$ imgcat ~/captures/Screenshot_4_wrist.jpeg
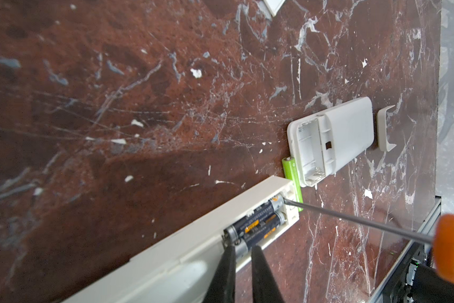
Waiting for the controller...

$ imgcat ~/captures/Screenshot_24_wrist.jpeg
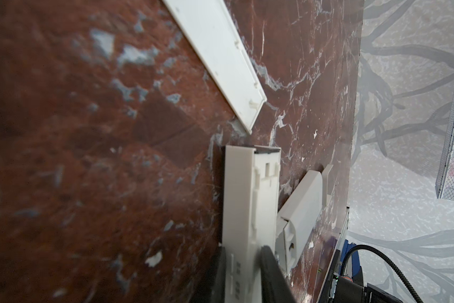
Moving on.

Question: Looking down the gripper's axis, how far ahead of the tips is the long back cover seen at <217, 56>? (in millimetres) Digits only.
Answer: 35

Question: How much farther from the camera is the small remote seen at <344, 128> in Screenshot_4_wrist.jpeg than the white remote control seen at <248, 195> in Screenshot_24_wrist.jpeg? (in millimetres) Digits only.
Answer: 81

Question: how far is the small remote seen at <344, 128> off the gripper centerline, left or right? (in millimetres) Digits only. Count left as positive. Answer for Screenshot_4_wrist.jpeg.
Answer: -97

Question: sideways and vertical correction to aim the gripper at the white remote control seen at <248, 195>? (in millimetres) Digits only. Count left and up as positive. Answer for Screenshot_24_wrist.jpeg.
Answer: (-3, 34)

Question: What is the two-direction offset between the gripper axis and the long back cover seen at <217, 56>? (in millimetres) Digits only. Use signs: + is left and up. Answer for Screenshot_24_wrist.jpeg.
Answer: (11, 89)

